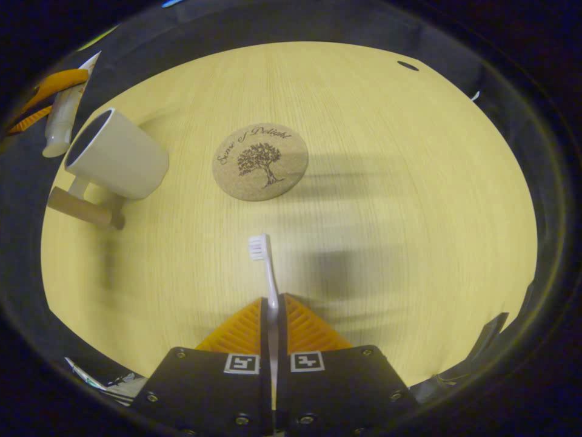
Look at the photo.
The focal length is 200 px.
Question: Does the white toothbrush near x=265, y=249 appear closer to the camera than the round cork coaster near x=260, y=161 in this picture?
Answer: Yep.

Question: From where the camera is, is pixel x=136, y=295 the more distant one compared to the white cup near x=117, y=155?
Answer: Yep.

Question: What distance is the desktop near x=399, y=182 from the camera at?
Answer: About 16.3 cm.

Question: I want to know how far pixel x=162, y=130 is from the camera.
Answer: About 21.2 cm.

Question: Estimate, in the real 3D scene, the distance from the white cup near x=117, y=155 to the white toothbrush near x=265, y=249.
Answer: About 16.5 cm.

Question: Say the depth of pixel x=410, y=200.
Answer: About 15.8 cm.

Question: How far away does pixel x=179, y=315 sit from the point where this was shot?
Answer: About 14.1 cm.

